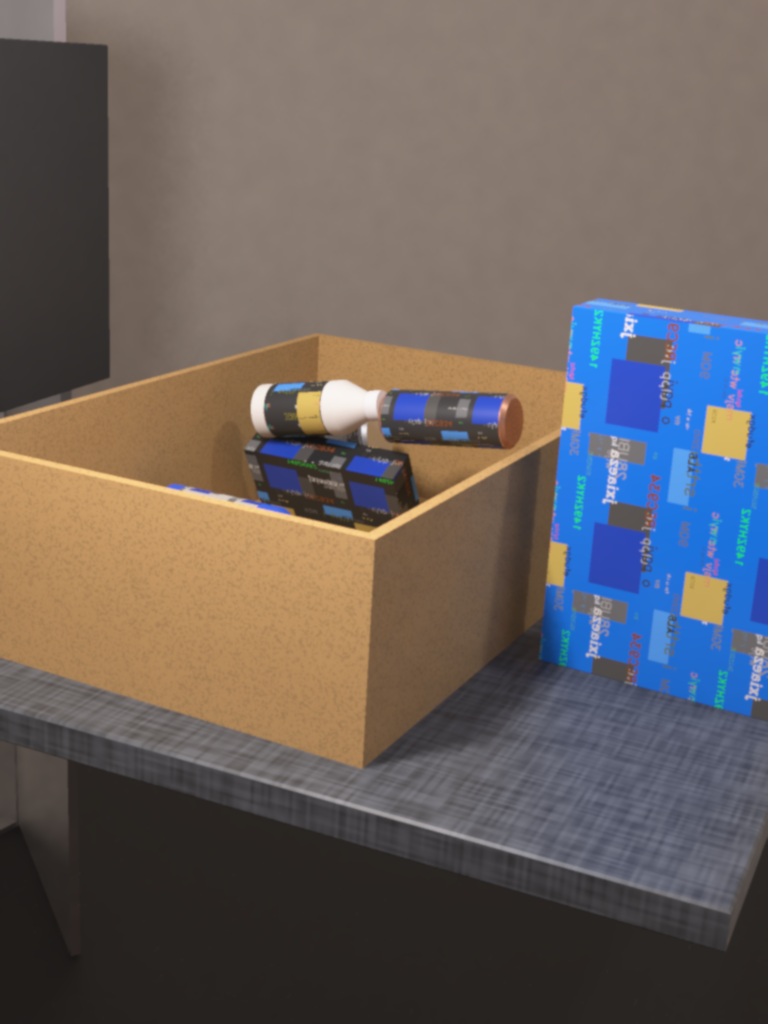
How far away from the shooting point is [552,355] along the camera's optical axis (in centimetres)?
374.9

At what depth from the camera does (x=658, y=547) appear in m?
1.084

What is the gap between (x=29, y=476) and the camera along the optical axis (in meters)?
1.046

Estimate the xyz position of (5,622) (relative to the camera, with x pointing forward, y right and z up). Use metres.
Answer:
(1.097, -0.301, -0.088)

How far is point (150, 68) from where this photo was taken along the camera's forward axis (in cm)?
333.4

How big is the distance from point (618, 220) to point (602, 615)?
2.718 m

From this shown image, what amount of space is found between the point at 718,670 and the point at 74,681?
1.651 ft

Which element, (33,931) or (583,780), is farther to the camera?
(33,931)

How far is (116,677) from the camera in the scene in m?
1.056

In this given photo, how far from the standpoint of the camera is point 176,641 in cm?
101.8

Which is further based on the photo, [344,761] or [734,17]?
[734,17]

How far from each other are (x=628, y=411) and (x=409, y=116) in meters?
2.584

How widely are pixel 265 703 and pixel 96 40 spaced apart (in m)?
2.690

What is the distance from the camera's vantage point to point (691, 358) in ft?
3.392

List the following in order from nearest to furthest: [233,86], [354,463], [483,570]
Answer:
1. [483,570]
2. [354,463]
3. [233,86]

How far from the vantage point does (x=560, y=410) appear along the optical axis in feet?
4.812

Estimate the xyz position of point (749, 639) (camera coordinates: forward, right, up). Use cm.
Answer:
(106.4, 28.2, -9.8)
